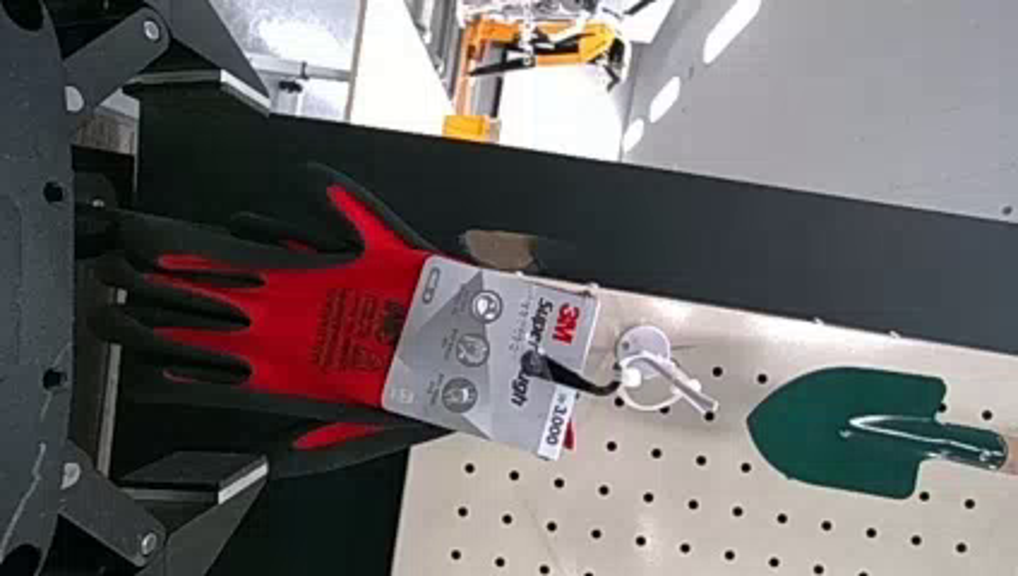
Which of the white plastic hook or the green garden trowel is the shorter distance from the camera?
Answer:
green garden trowel
